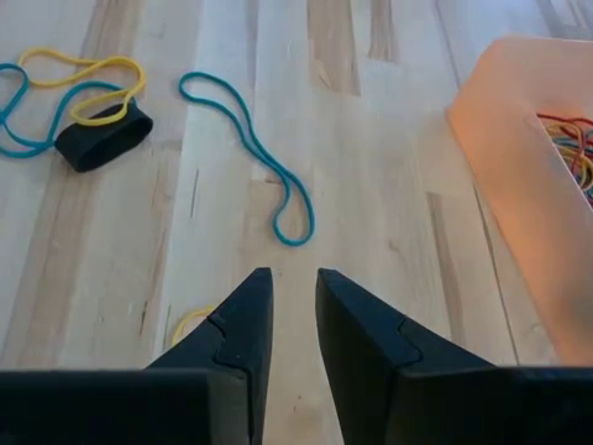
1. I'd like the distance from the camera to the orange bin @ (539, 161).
Roughly 27.1 cm.
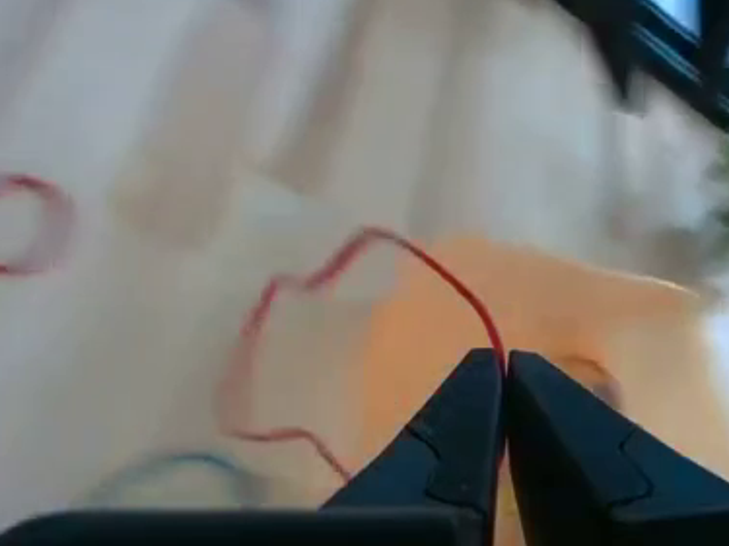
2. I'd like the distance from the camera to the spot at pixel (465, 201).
Roughly 36.7 cm.
